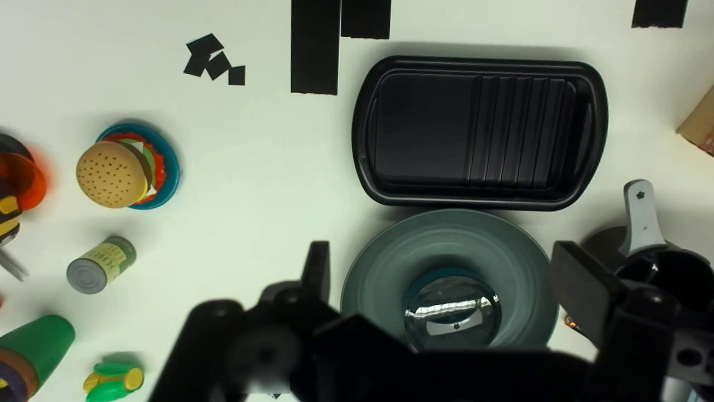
How broad is the black ribbed grill pan located at column 479, row 134? Reply in plain English.

About 15.4cm across.

how long the black ribbed grill pan located at column 479, row 134 is? Reply in plain English.

It comes to about 25.7cm.

What's the 3D distance the black ribbed grill pan located at column 479, row 134 to the lid located at column 452, row 298? Reply in plain English.

Straight line: 18.6cm.

